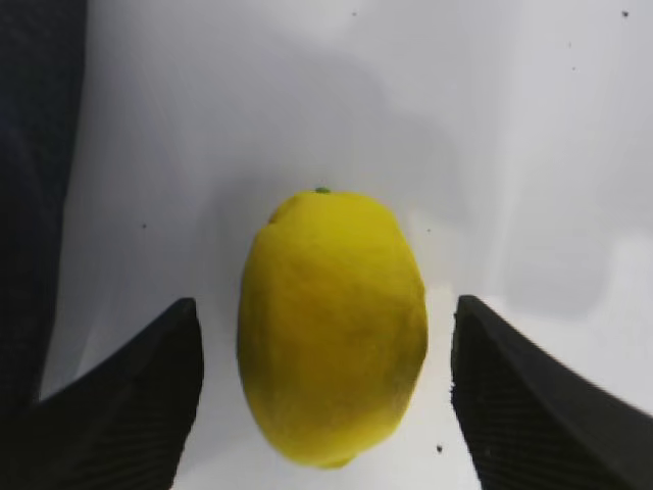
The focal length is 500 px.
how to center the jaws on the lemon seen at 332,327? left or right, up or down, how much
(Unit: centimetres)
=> 0.2 right, 0.9 up
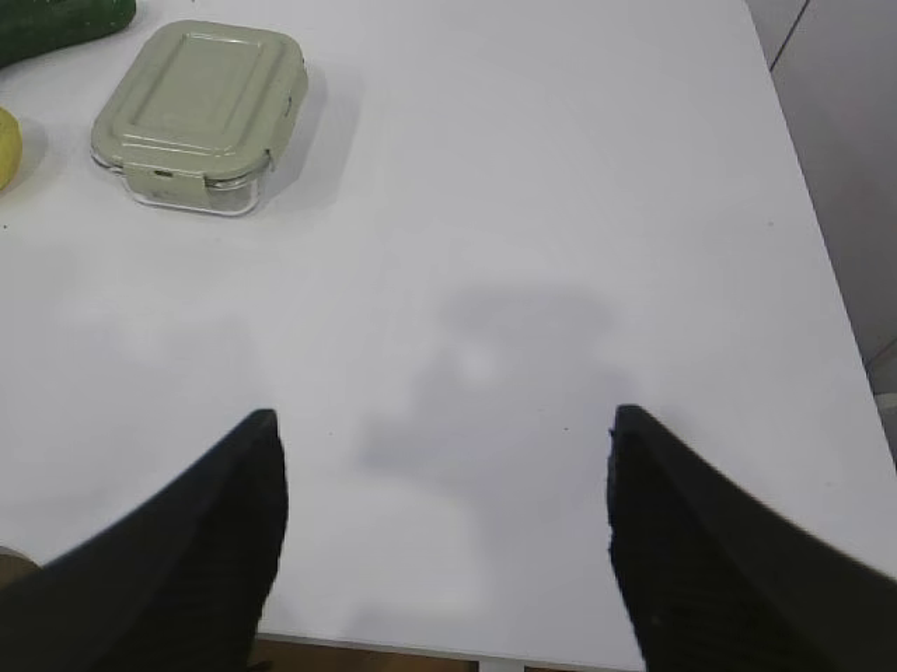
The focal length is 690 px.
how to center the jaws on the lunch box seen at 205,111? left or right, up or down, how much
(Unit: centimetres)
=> 13.5 left, 1.2 up
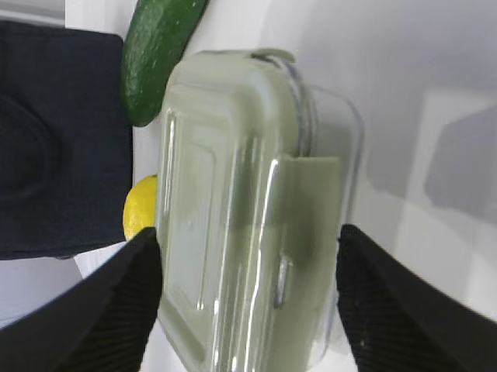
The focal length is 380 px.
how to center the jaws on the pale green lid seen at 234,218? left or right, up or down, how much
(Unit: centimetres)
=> 0.4 left, 0.8 up
